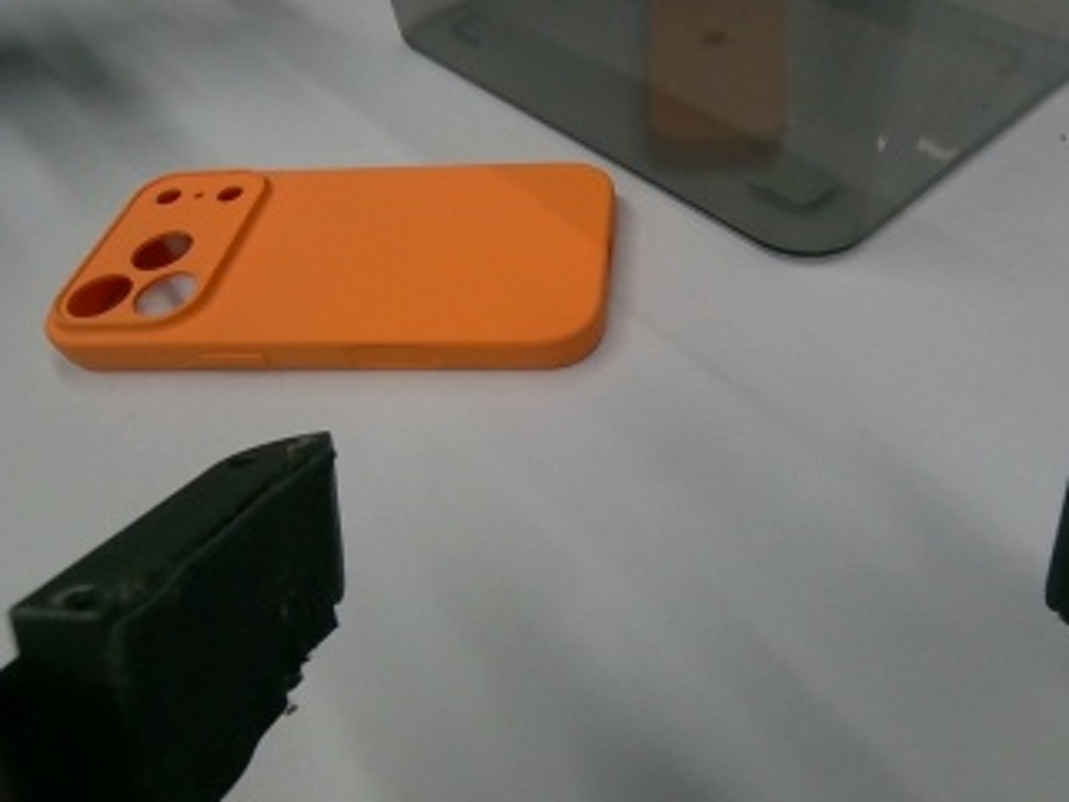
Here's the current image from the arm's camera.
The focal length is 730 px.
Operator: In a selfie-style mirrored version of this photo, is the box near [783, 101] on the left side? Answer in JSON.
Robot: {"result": "yes"}
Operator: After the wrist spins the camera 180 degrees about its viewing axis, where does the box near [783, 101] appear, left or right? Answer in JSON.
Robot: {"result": "left"}
